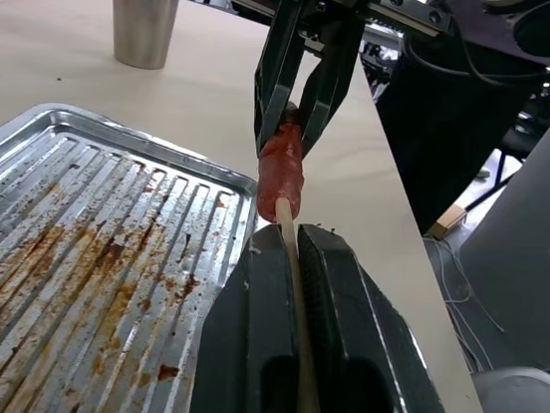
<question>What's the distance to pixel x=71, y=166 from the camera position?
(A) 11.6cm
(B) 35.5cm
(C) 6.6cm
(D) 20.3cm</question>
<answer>D</answer>
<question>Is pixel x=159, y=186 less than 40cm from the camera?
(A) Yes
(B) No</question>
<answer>A</answer>
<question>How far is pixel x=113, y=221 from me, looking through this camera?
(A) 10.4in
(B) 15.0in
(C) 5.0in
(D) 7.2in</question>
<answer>D</answer>
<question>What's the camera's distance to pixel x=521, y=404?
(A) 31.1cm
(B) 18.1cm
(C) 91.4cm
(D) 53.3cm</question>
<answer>A</answer>
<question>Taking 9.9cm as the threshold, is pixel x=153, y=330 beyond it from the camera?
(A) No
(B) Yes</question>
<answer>B</answer>
